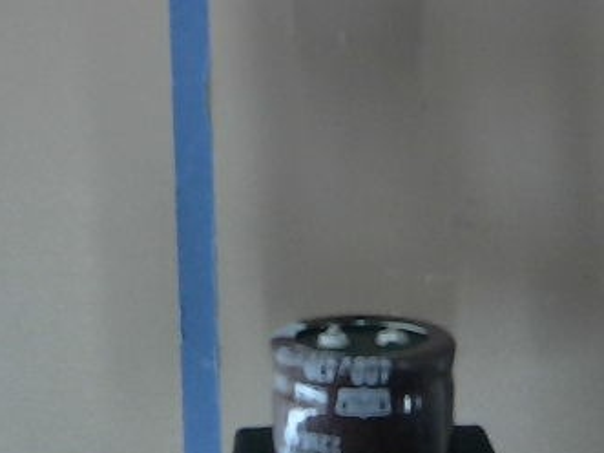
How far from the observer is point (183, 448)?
0.688 ft

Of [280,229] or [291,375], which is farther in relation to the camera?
[280,229]

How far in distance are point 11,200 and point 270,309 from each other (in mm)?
69

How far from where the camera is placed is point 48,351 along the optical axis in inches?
8.31

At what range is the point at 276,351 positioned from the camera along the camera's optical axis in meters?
0.137

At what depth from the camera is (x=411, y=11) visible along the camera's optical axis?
190 millimetres

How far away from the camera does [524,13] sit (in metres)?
0.187

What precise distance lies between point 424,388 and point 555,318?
0.075m

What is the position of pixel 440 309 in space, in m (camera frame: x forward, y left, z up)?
(0.198, -0.032, -0.019)

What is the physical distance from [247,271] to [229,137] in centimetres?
3.2

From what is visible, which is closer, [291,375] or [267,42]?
[291,375]

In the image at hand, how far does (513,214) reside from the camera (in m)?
0.193

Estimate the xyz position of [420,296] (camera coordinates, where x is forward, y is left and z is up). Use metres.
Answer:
(0.198, -0.028, -0.016)

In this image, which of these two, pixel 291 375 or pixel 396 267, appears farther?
pixel 396 267

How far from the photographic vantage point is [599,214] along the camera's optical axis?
190mm

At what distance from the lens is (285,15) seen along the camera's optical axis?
7.61 inches

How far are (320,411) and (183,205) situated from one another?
8.6 centimetres

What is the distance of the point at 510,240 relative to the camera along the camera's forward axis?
0.194 meters

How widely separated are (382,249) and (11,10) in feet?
0.348

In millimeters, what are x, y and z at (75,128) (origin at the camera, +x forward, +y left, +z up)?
(203, 55, 24)

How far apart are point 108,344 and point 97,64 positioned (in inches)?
2.68
